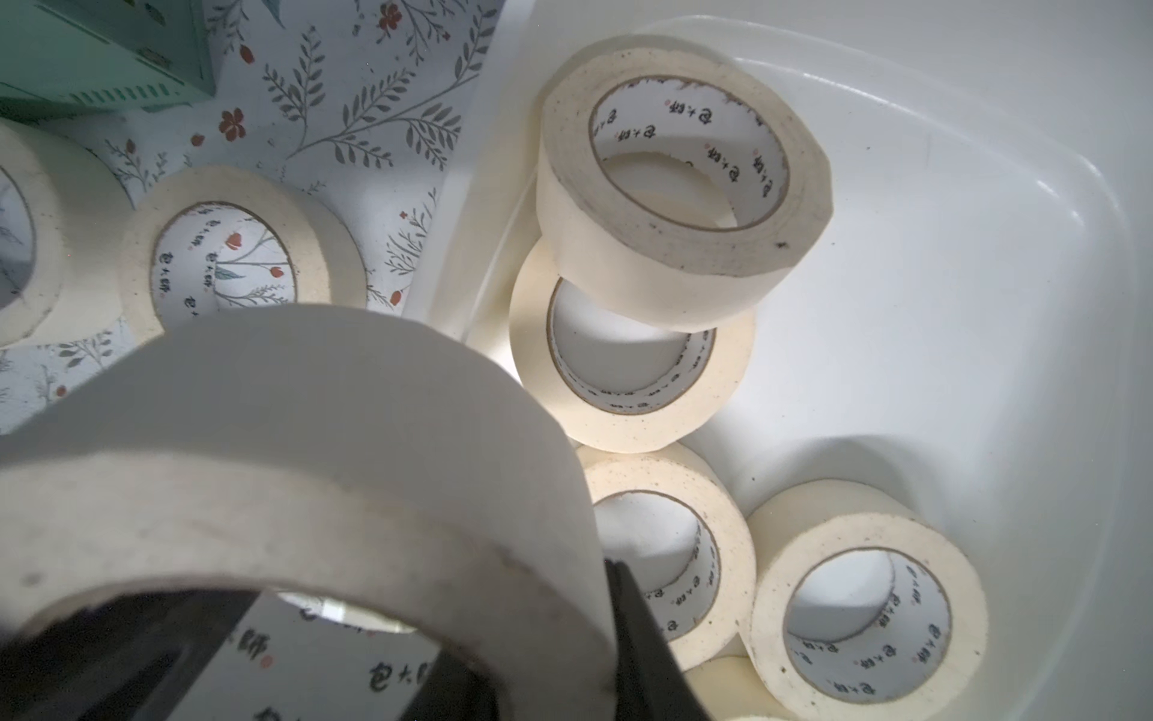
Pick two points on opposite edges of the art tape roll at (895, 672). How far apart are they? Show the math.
Real size ≈ 11.3 cm
Edges: (755, 600), (985, 600)
Size in the image = 985 − 755 = 230 px
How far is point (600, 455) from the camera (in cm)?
21.3
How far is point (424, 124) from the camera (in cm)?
23.4
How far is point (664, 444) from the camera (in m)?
0.207
